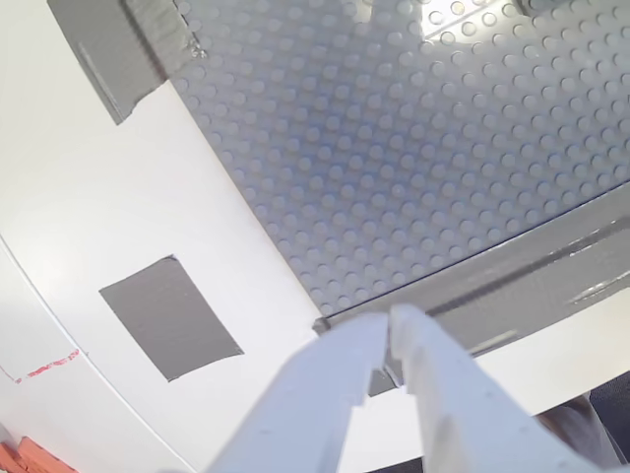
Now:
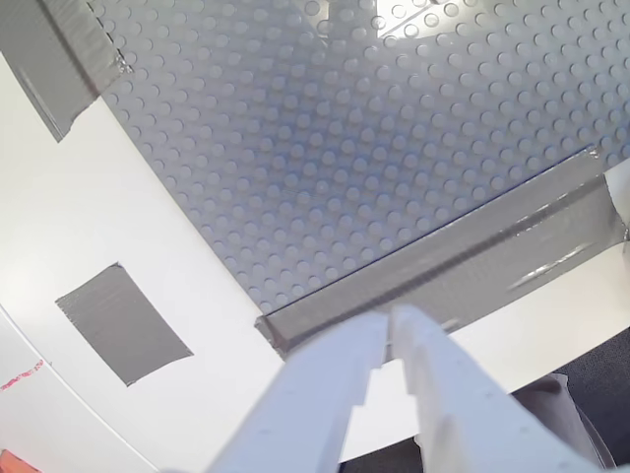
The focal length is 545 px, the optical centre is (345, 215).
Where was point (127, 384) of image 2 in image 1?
[168, 380]
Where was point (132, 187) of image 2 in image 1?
[196, 177]
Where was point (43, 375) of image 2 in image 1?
[77, 365]
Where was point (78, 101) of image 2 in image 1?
[143, 84]
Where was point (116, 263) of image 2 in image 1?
[171, 256]
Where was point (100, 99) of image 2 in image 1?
[169, 82]
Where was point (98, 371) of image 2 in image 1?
[138, 364]
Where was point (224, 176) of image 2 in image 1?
[298, 173]
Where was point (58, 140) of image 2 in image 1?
[118, 123]
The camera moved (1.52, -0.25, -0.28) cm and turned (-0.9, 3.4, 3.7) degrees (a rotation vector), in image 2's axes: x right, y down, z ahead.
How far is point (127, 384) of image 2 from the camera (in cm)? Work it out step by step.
Match in image 1: (168, 380)
Lens distortion: too large to triangulate
Depth by eye: about 24.8 cm
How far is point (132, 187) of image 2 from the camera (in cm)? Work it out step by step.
Match in image 1: (196, 177)
Lens distortion: too large to triangulate
Depth by eye: about 20.2 cm
